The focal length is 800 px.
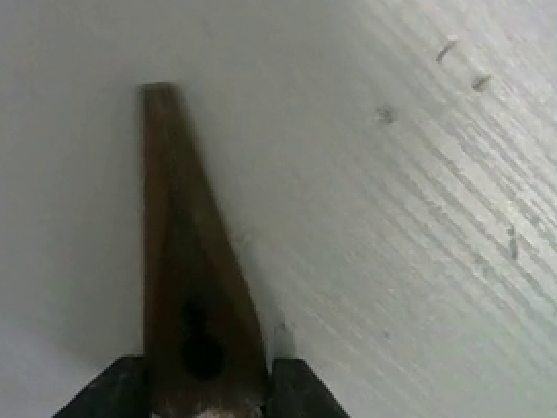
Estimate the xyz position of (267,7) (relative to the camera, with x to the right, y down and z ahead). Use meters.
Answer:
(-0.002, -0.030, 0.124)

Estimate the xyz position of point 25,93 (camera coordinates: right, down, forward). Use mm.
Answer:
(-40, -18, 126)

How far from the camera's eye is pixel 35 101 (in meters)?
0.127

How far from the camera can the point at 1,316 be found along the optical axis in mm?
139

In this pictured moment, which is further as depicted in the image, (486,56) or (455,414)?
(455,414)

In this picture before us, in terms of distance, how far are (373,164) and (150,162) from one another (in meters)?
0.036

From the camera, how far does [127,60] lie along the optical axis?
0.125 metres

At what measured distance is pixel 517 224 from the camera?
13.9cm

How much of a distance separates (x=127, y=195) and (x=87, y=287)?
1.9 centimetres

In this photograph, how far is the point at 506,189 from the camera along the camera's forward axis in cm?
13.7

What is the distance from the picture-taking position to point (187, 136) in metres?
0.125

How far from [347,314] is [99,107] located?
0.056 m

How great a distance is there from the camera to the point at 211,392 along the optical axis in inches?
5.32

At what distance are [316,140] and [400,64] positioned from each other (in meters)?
0.018

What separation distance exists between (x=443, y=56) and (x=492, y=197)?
0.084 ft

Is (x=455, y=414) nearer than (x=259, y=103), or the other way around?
(x=259, y=103)

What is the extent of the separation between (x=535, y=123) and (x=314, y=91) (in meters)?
0.037

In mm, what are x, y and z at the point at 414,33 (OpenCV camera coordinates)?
(21, -27, 127)

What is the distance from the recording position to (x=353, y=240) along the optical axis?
0.138 metres

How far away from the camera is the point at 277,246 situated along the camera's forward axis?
138 mm

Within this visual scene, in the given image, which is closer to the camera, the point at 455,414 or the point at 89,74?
the point at 89,74
